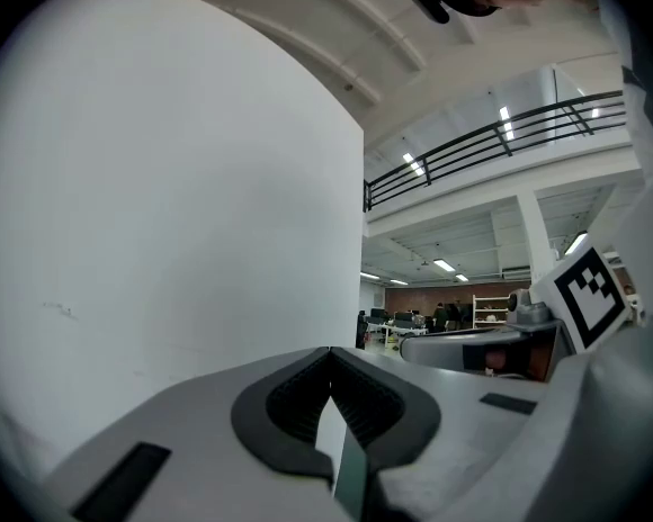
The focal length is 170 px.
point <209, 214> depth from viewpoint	12.8 inches
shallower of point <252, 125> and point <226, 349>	point <226, 349>
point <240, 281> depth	13.8 inches
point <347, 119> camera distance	27.5 inches
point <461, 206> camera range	68.9 inches
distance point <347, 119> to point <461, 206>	74.7 inches
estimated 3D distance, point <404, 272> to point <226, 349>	266.2 inches
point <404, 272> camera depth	245.4 inches
